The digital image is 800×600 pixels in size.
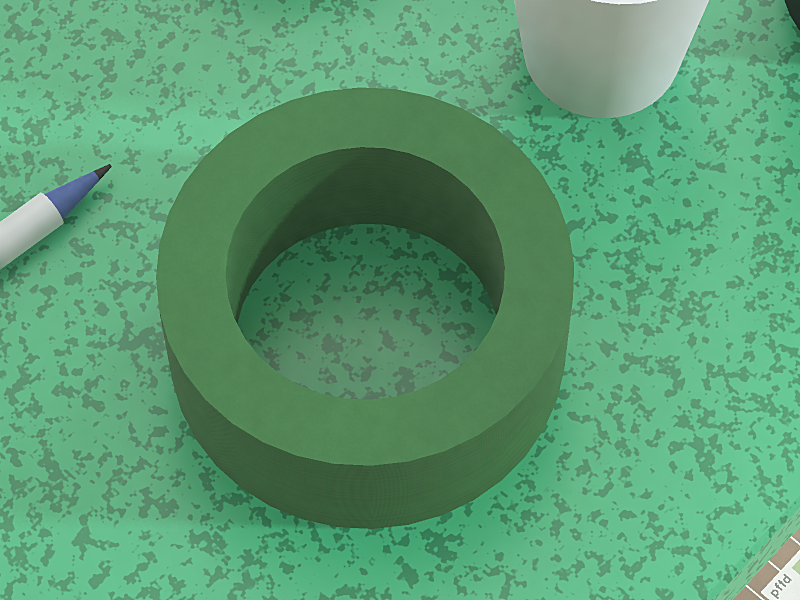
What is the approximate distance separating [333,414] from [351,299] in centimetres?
7.4

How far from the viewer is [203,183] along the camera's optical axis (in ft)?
2.642

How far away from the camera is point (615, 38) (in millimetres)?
810

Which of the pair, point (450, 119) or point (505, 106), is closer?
point (450, 119)

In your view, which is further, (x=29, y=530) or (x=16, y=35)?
(x=16, y=35)

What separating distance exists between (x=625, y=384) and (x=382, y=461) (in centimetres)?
9.4

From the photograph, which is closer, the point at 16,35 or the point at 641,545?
the point at 641,545

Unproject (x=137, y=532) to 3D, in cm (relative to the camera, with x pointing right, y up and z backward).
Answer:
(-7.3, -6.5, -81.4)

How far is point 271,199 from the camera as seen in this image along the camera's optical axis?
81.5 cm

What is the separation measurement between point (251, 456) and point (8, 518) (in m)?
0.076

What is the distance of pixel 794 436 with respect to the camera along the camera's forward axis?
82.5cm

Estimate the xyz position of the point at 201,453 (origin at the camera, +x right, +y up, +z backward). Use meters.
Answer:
(-0.056, -0.043, -0.824)

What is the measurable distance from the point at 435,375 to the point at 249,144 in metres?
0.086

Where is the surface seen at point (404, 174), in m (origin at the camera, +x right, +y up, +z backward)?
(0.001, 0.035, -0.822)

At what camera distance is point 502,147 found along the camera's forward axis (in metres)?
0.810

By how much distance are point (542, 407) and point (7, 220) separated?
16.5 cm

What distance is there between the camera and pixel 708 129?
2.842 ft

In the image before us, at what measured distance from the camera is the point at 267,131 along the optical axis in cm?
81.2

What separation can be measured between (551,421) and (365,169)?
89 mm

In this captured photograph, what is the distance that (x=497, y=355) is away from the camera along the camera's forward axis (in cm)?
78.3

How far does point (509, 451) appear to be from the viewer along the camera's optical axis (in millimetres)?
805
